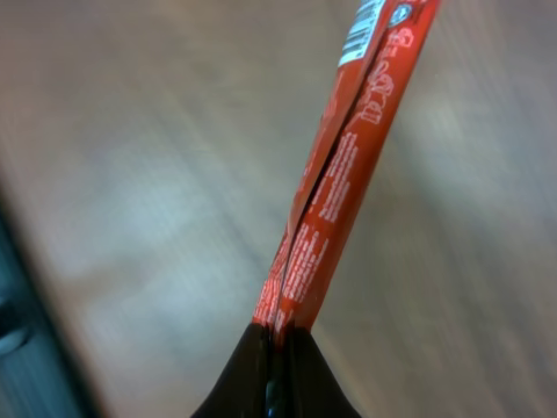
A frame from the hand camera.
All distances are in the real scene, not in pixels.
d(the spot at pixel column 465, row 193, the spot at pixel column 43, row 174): 0.304m
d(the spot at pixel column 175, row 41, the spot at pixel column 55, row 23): 0.104m
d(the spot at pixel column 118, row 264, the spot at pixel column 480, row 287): 0.246m
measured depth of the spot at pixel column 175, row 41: 0.253m
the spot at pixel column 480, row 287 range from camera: 0.213m
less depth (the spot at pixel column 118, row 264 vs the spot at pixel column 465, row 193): the spot at pixel column 465, row 193
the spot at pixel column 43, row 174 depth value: 0.297m
